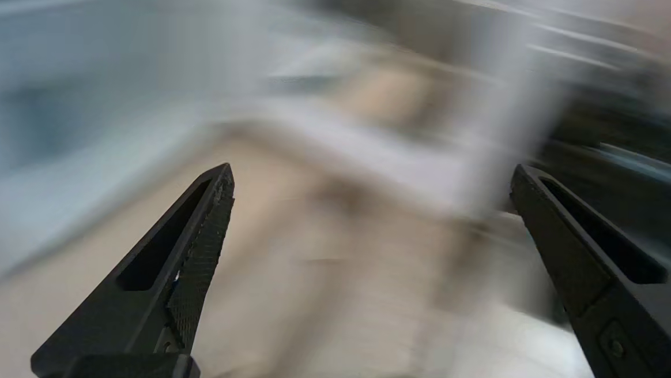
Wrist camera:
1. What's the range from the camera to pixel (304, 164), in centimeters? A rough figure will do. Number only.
58
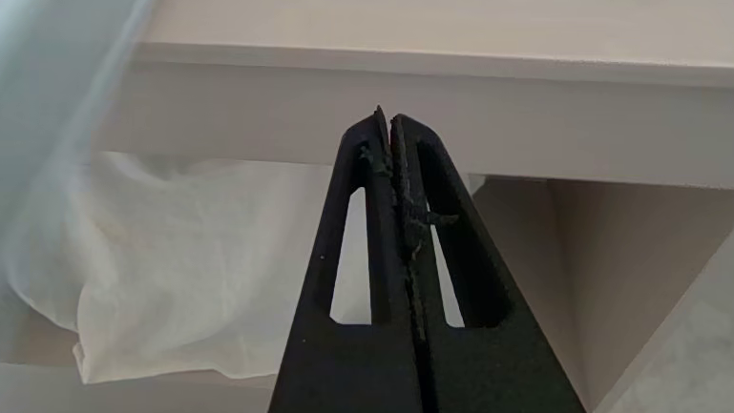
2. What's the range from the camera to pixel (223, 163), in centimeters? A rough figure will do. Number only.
56
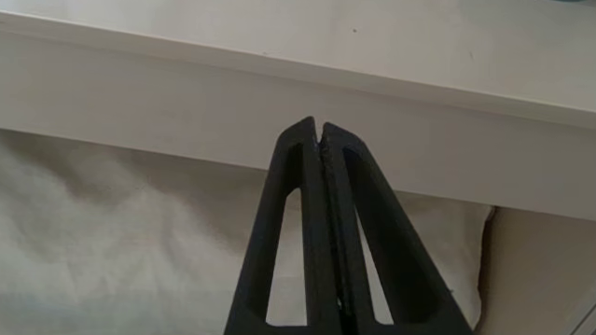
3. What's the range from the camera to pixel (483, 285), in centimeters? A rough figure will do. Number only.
77
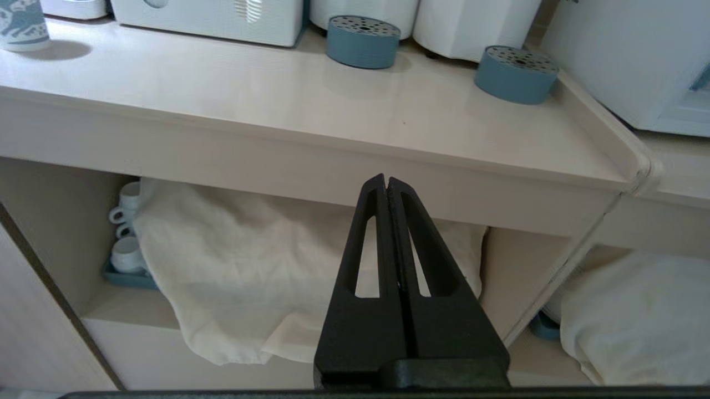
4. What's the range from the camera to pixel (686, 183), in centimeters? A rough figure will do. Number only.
44
